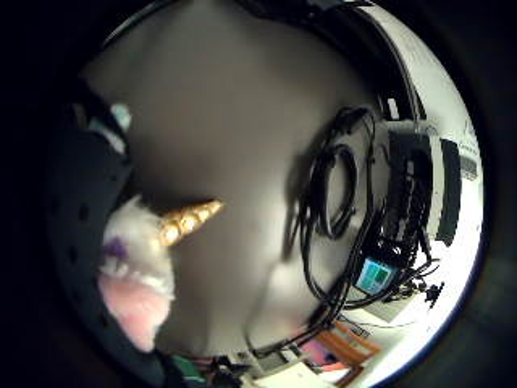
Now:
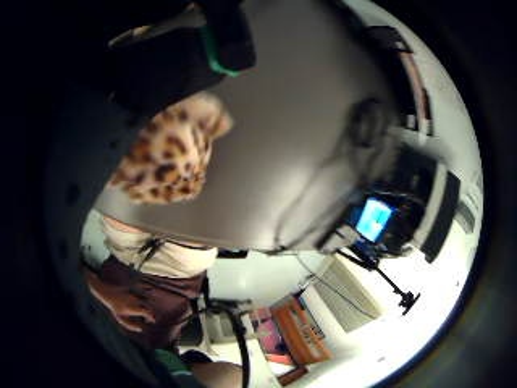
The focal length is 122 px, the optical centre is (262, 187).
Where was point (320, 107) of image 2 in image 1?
[205, 255]
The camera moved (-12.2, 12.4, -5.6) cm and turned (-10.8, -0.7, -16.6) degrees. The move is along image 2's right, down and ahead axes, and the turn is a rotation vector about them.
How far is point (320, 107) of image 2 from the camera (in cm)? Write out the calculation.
Match in image 1: (205, 255)
Lens distortion: too large to triangulate
Depth ≈ 13.2 cm
